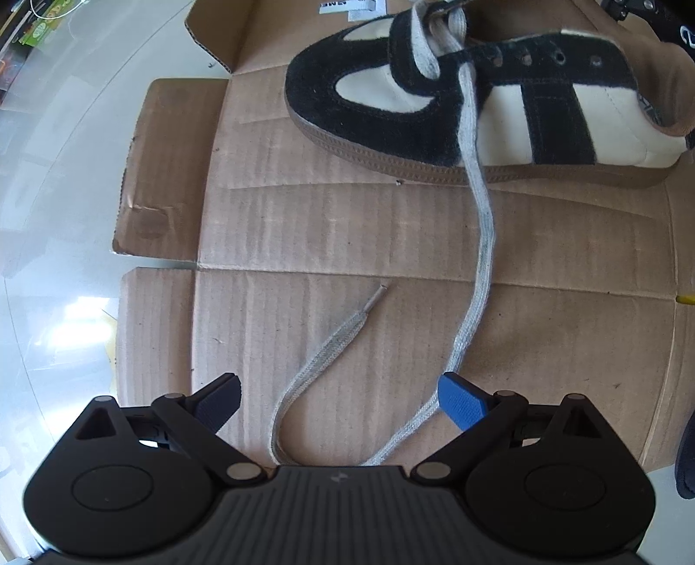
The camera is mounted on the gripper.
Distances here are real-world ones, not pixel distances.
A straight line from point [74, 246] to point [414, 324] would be 32.5cm long.
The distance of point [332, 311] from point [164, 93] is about 20.4cm.
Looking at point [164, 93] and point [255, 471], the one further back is point [164, 93].
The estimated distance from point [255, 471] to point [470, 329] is 13.1cm.
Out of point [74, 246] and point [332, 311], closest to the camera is point [332, 311].
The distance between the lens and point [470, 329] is 15.6cm.
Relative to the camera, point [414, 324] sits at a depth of 16.6cm.
